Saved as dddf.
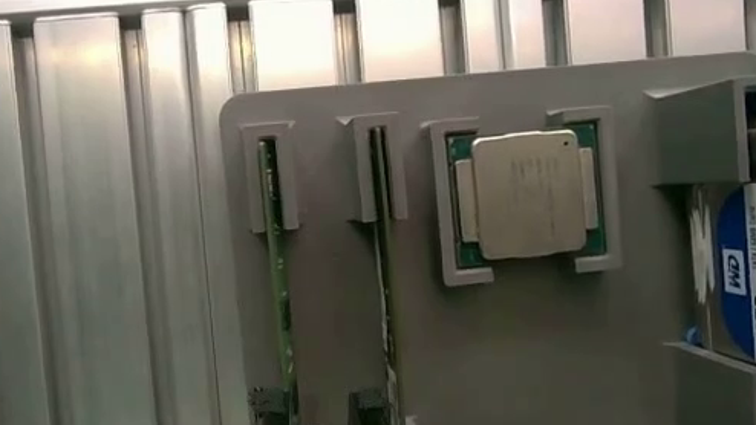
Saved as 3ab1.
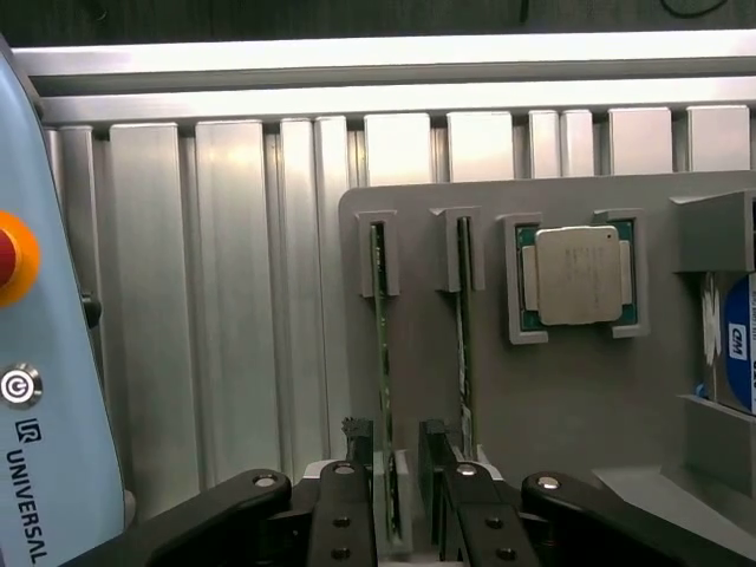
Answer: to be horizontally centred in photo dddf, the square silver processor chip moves left.
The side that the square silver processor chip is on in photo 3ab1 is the right.
